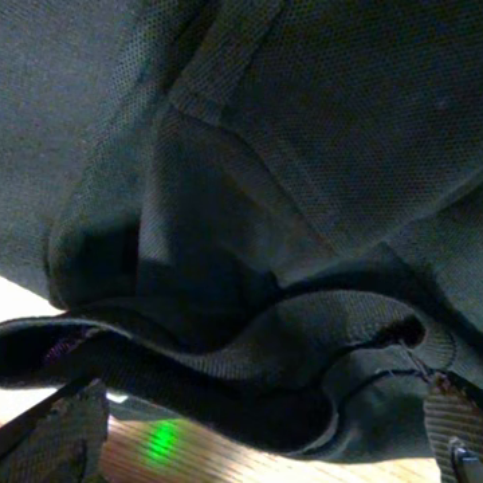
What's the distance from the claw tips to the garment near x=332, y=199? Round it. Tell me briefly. I'd put it at 2 inches.
